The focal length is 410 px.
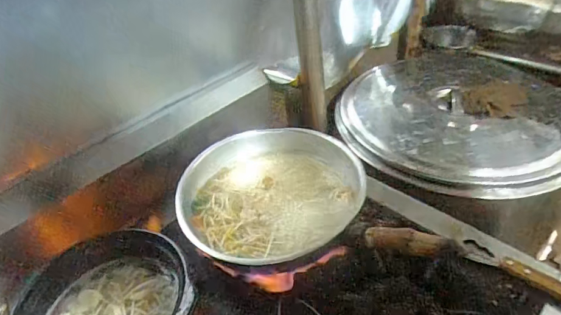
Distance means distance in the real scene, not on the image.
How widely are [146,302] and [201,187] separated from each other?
26.1 cm

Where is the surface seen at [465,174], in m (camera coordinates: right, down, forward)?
(0.344, 0.032, 0.751)

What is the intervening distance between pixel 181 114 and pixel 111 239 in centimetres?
32.3

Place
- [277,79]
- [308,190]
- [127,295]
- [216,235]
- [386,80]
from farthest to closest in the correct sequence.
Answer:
[386,80] > [277,79] > [308,190] > [216,235] > [127,295]

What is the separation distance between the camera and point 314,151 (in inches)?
30.84

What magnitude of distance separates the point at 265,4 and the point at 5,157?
668 millimetres

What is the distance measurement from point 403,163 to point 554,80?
1.722 feet

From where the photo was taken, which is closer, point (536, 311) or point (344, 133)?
point (536, 311)

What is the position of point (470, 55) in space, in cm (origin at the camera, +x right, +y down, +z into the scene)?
(51.5, -27.9, 110.1)

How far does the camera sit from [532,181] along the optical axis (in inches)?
29.18

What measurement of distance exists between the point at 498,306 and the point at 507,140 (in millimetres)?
371

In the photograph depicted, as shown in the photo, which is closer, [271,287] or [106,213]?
[271,287]

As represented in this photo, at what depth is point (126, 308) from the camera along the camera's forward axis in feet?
1.754

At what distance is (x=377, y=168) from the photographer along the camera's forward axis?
80.7 centimetres

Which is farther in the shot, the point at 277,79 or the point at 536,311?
the point at 277,79

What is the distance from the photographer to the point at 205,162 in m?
0.772

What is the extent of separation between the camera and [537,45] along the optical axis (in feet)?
3.668

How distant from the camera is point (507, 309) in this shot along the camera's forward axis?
56.9cm

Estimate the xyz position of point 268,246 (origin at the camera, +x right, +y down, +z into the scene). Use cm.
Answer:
(-1.9, 13.8, 62.9)

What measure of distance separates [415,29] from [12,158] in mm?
1042

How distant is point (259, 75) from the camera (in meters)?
0.888

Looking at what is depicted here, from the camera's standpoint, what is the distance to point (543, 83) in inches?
39.32

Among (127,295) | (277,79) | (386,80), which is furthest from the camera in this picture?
(386,80)
